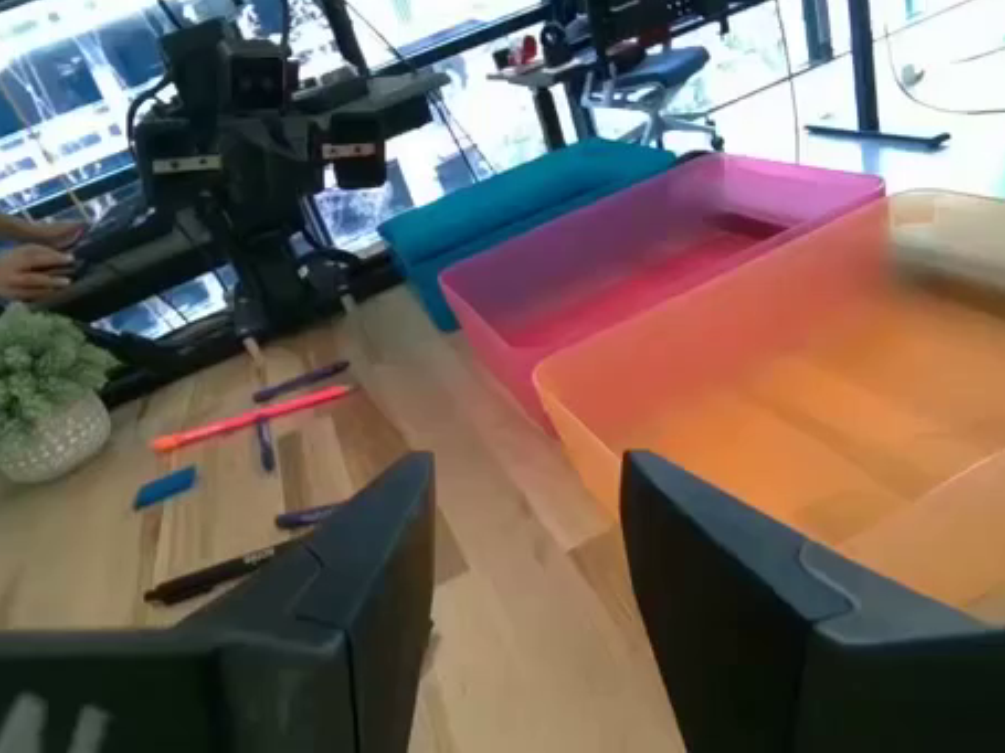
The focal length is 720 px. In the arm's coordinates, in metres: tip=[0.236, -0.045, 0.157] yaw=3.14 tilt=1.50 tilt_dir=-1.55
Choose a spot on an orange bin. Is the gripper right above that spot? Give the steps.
Orange bin: at (904, 367)
Where the gripper would land: below the picture
Gap right in the picture: about 0.181 m
Gap up in the picture: about 0.251 m
Picture right, in the arm's axes = (cos(yaw), sin(yaw)) = (cos(3.14), sin(3.14)) = (-1.000, 0.002)
Picture up, in the arm's axes = (-sin(yaw), cos(yaw)) = (-0.002, -1.000)
Move = gap right * picture right + gap up * picture up = 0.181 * (-1.000, 0.002) + 0.251 * (-0.002, -1.000) = (-0.182, -0.251) m
Goal = tip + move = (0.236, -0.045) + (-0.182, -0.251) = (0.054, -0.296) m
Length of the move = sqrt((-0.182)^2 + (-0.251)^2) = 0.310 m
Lined up (within 0.02 m)? 0.310 >= 0.02, so no
